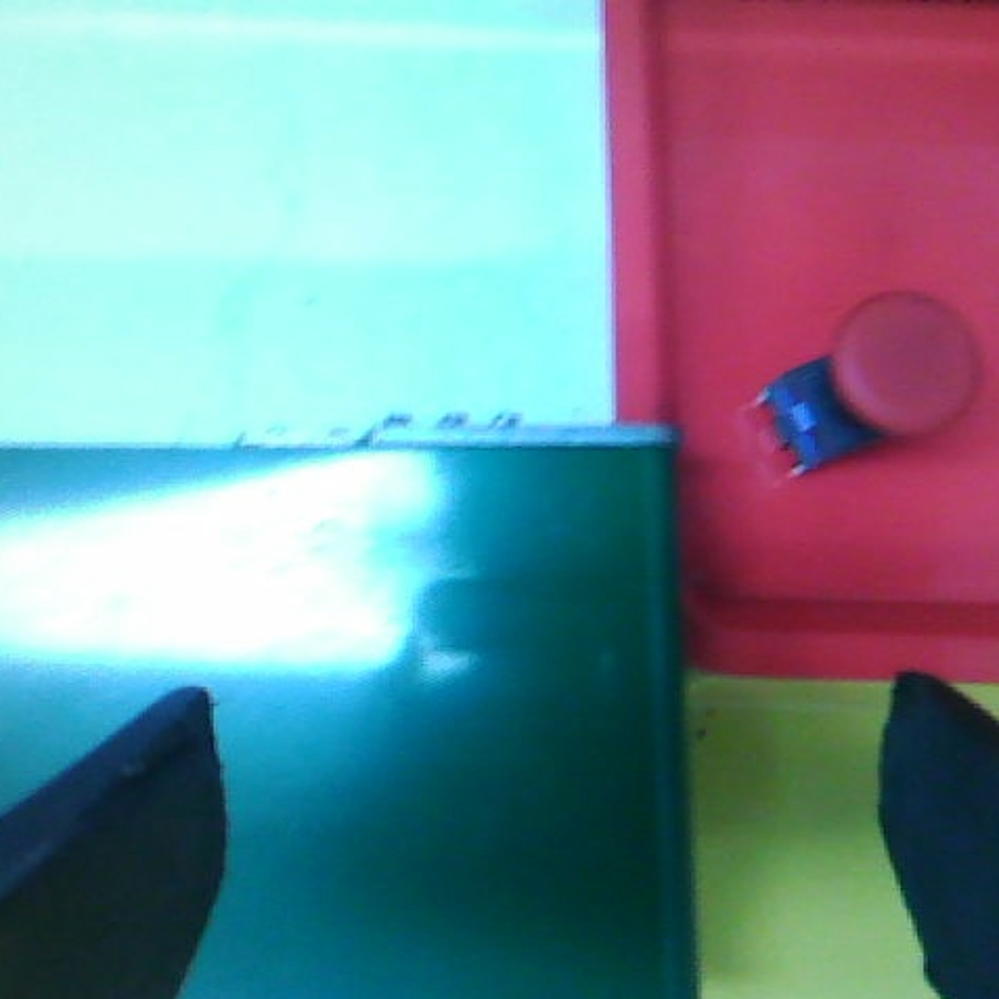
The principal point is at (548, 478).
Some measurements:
Please provide the camera-relative position of the red button as an (x, y, z) triple in m, using the convention x right, y down, z forward.
(0.090, -0.031, 0.261)

